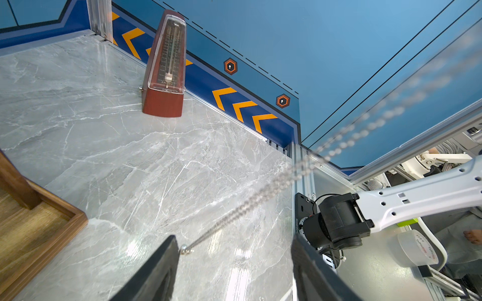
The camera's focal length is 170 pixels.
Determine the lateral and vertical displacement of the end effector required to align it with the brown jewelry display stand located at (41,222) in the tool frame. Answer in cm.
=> 26 centimetres to the left and 10 centimetres down
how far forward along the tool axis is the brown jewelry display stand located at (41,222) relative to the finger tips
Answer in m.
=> 0.10 metres
